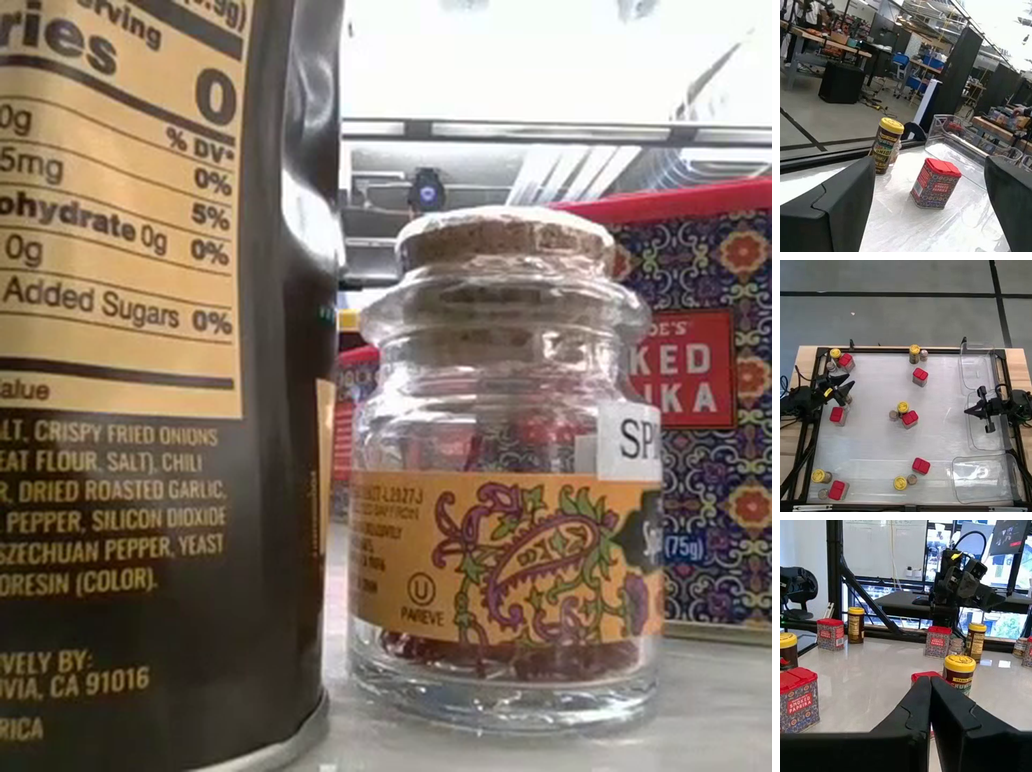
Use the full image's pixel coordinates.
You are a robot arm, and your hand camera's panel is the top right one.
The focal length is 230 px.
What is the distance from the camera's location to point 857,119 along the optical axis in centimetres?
330.8

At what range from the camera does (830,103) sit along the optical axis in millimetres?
3516

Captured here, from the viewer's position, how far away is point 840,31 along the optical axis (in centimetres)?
355.2

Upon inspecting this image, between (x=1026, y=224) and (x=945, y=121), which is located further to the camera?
(x=945, y=121)

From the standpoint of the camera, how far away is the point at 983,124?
1787mm

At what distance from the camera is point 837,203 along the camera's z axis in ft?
0.208

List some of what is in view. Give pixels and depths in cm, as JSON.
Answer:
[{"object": "red tin", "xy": [935, 183], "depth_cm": 39.9}, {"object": "yellow-lidded jar", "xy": [887, 146], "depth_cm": 43.8}]

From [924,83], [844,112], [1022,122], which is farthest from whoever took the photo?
[924,83]

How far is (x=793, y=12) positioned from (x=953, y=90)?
2500mm

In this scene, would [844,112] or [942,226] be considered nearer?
[942,226]

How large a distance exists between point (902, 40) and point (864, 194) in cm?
530.1

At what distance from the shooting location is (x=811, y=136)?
2311 mm

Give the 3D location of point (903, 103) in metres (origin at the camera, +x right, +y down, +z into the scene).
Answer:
(-0.054, -0.532, 5.328)

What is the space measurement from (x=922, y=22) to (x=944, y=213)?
16.569 feet

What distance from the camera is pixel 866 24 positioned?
4.317m

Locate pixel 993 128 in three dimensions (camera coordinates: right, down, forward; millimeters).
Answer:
(683, 19, 1743)

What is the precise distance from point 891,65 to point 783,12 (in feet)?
8.449

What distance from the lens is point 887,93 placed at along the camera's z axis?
18.367ft
